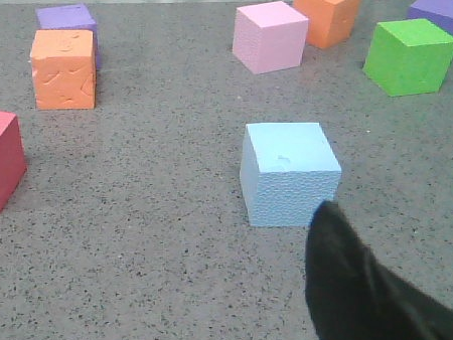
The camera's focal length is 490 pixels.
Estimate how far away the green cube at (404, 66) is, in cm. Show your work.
Physical size ≈ 9.3 cm
Edge pixels: (393, 95), (423, 19)
Apparent size = √((423 − 393)² + (95 − 19)²) = 82 px
Depth = focal length × physical size / apparent size = 490 × 9.3 / 82 = 55.6 cm
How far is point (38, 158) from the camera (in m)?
0.46
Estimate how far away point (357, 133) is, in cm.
49.2
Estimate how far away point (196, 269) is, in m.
0.36
